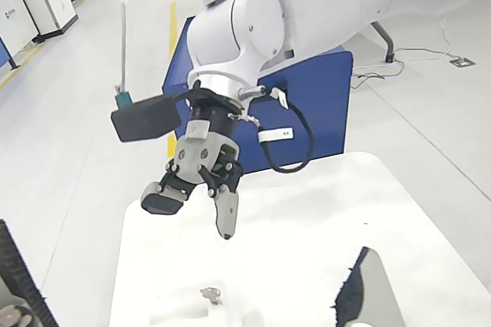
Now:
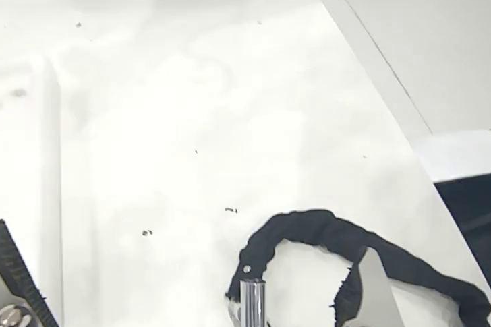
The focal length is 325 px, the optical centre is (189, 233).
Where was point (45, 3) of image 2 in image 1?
[202, 217]
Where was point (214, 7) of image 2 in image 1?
[326, 212]
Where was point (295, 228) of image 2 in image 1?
out of view
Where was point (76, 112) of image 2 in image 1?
[244, 309]
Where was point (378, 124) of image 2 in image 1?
[480, 310]
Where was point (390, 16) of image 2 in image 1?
[464, 138]
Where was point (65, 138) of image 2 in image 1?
out of view
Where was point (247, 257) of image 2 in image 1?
out of view
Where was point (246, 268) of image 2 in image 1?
out of view
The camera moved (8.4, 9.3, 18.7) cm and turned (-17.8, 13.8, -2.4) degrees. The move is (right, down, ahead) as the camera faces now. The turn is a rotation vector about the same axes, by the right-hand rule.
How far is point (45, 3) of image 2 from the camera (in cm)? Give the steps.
In image 1: (202, 217)
Lens distortion: too large to triangulate
Depth ≈ 46.8 cm
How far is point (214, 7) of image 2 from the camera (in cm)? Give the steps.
In image 1: (326, 212)
Lens distortion: too large to triangulate
Depth ≈ 45.8 cm
